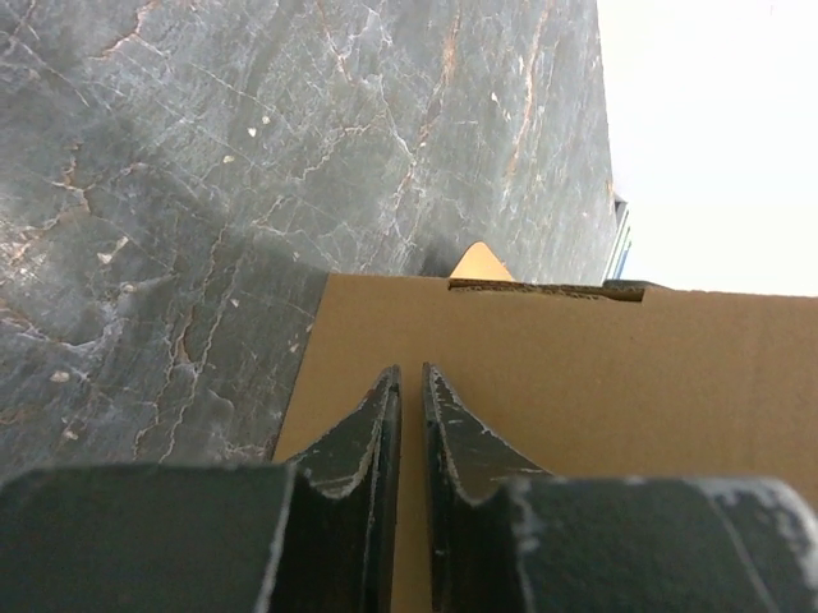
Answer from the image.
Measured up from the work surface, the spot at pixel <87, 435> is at 0.00m.
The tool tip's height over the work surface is 0.06m.
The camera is 0.14m above the work surface.
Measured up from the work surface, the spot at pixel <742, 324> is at 0.14m.
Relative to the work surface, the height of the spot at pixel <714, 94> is 0.09m.
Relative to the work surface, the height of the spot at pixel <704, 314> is 0.13m.
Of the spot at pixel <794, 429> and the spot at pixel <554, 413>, the spot at pixel <554, 413> is lower.
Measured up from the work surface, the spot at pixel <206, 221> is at 0.00m.
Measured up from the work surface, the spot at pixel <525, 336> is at 0.09m.
